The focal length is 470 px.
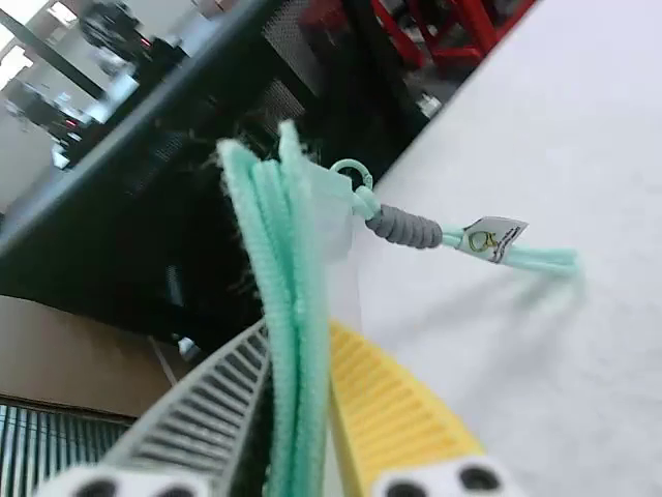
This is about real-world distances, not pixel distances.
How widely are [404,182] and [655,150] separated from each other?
21.3cm

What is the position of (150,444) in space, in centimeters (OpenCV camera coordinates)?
(-3.2, 3.4, 8.3)

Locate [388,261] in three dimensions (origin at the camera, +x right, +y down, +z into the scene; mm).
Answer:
(52, 10, 414)

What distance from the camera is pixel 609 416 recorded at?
0.768 feet

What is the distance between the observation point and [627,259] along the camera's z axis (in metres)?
0.278

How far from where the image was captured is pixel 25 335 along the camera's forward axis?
3.252 feet

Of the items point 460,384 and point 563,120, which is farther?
point 563,120

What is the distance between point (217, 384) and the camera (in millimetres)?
99

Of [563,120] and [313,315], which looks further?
[563,120]

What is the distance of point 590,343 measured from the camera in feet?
0.859

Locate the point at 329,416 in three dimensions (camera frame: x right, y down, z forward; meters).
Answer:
(0.000, 0.037, 0.104)

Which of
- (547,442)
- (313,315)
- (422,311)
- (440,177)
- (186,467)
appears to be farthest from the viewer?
(440,177)

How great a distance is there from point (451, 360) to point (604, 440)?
100 mm

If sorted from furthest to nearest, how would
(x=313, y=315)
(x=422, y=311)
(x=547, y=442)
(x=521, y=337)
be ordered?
(x=422, y=311), (x=521, y=337), (x=547, y=442), (x=313, y=315)

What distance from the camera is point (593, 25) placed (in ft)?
1.427

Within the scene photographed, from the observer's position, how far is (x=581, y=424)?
0.240m

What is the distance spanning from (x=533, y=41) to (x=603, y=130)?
7.18 inches

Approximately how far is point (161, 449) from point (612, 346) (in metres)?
0.251

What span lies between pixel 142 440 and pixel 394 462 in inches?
1.75

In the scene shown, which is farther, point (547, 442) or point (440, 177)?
point (440, 177)

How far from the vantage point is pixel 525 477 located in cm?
24.1

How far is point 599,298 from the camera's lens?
0.899 feet

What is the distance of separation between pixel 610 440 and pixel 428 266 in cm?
17.9
